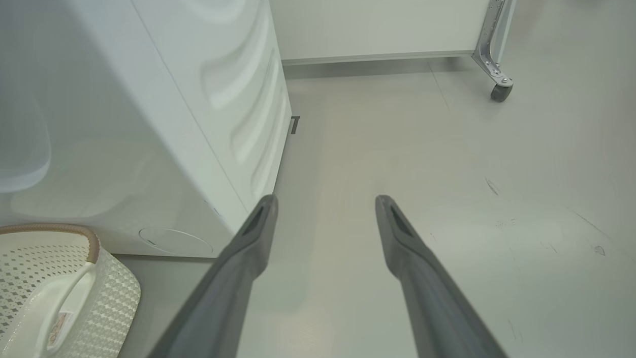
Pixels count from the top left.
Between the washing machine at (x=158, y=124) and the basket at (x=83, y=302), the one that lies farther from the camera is the basket.
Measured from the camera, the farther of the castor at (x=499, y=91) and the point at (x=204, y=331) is the castor at (x=499, y=91).
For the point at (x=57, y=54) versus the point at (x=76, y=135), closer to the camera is the point at (x=57, y=54).
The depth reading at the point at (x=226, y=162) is 35 cm.
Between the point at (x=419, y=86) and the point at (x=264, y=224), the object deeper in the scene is the point at (x=419, y=86).
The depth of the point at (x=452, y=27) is 74 cm.
